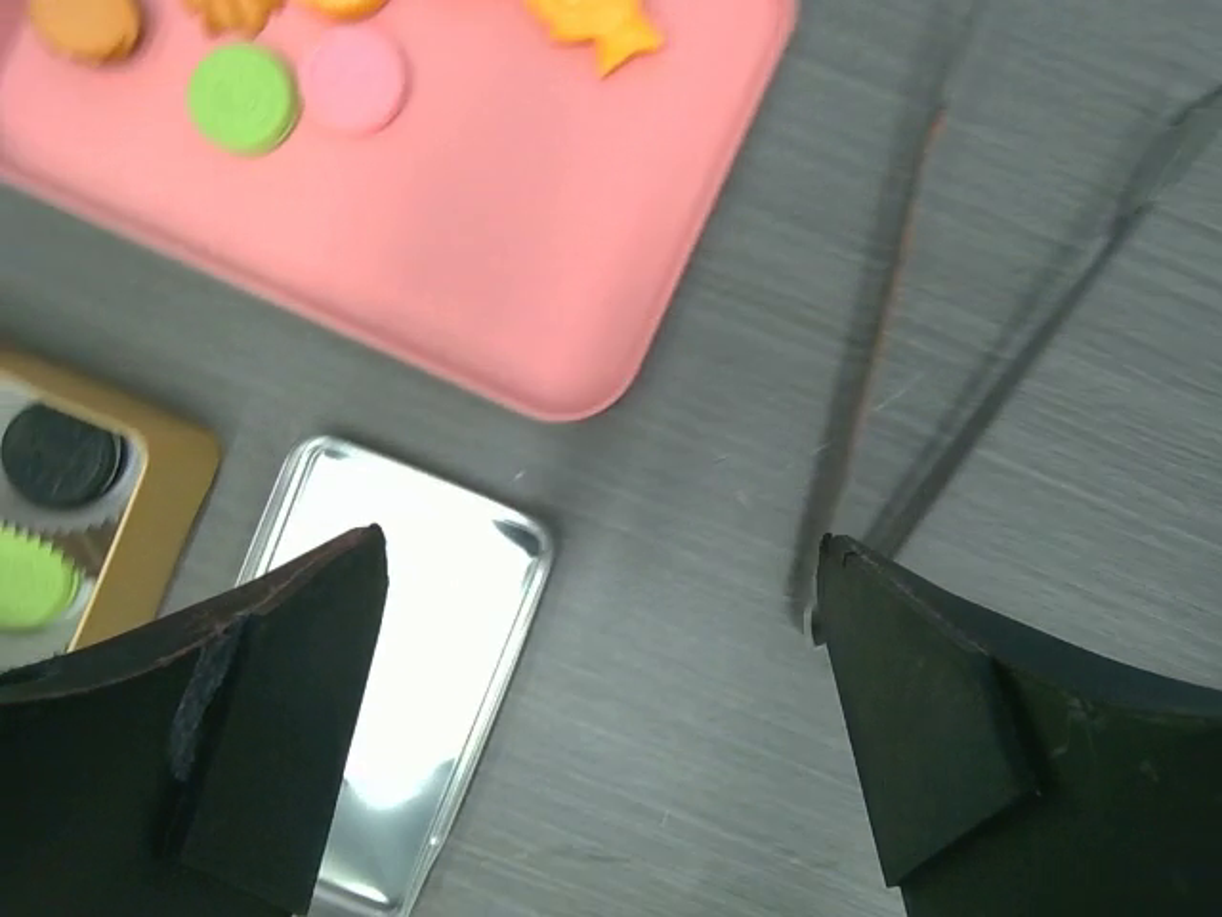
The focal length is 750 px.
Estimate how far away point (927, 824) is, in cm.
9.7
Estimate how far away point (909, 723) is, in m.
0.103
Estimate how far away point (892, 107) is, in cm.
31.7
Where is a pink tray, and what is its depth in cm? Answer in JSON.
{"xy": [503, 239], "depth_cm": 31.7}
